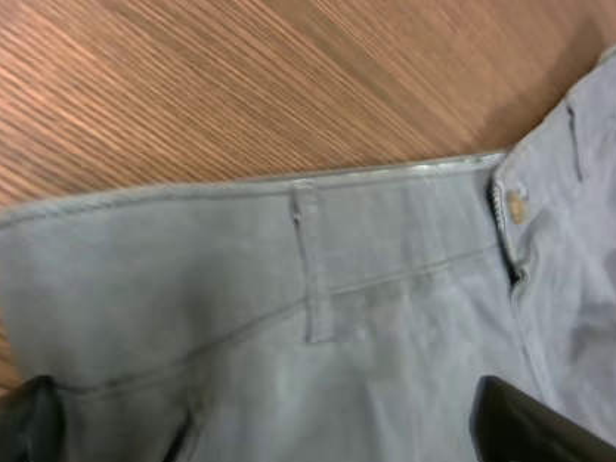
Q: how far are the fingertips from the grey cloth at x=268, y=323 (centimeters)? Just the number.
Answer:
4.3
